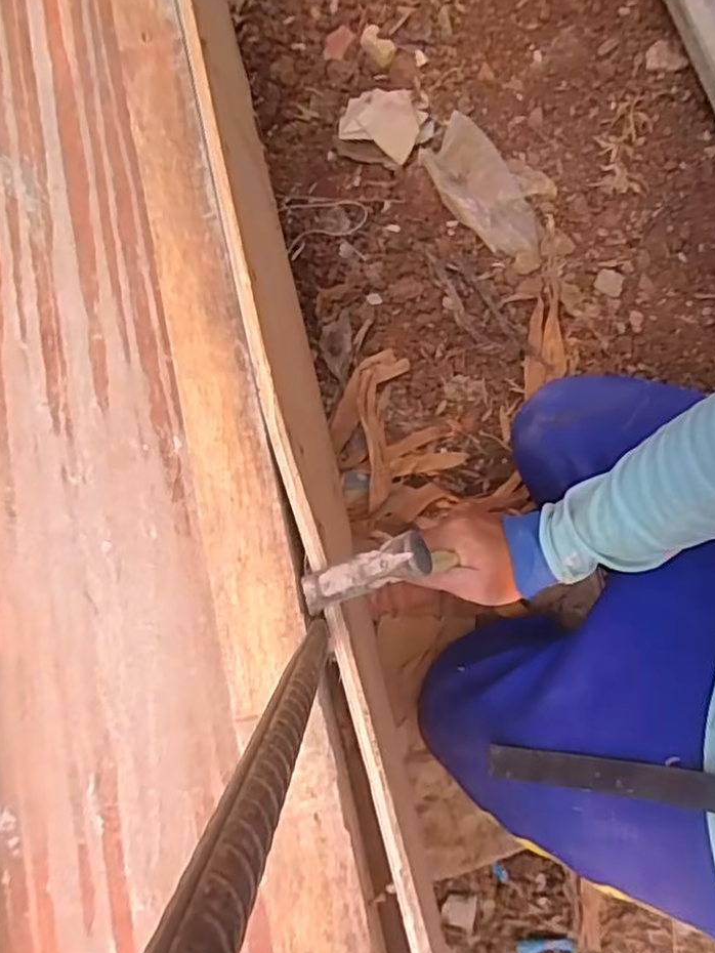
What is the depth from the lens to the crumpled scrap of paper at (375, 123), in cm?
87.4
